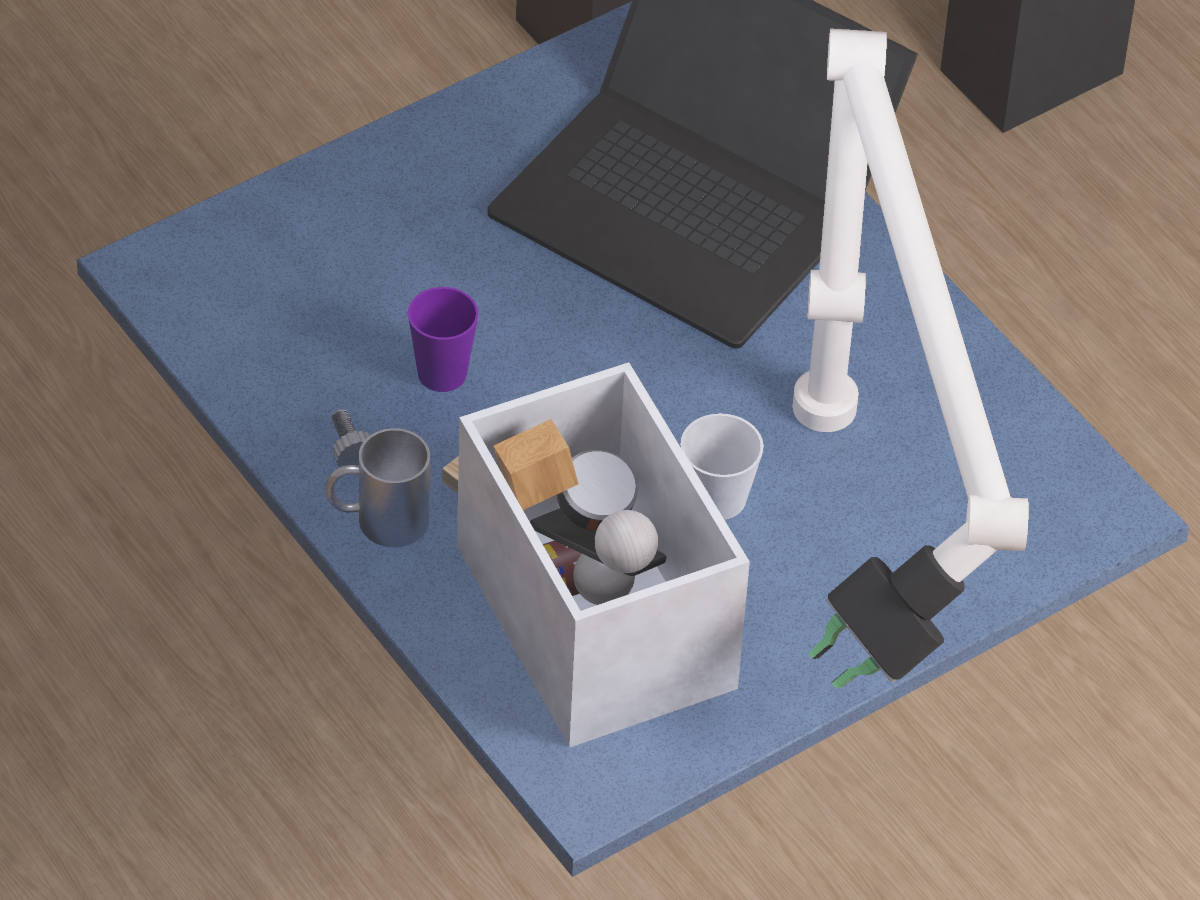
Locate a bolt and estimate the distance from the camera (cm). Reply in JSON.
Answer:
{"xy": [347, 439], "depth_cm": 546.4}

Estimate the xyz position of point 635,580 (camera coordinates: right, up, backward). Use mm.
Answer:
(39, -143, -5403)

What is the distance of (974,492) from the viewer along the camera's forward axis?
5082mm

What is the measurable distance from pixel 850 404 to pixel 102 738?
117.6 cm

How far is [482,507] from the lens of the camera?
5.29 meters

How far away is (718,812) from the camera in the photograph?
612.3 cm

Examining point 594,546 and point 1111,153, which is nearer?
point 594,546

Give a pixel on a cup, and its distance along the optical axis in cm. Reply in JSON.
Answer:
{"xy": [724, 458], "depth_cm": 548.4}

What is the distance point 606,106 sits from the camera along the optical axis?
585.3 centimetres

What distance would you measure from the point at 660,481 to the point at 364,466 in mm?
325

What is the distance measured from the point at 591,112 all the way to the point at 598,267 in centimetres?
24.8

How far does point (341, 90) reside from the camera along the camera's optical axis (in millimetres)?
6901

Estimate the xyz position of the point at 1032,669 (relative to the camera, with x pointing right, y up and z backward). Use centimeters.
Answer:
(55.3, -28.0, -628.4)

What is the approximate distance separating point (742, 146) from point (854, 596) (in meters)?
0.86

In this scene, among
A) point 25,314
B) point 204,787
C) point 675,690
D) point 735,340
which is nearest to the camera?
point 675,690

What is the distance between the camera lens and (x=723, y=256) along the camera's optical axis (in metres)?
5.70

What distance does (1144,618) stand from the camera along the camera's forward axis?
6.34m

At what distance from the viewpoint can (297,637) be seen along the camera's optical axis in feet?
20.59

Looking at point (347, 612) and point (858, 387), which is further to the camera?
point (347, 612)
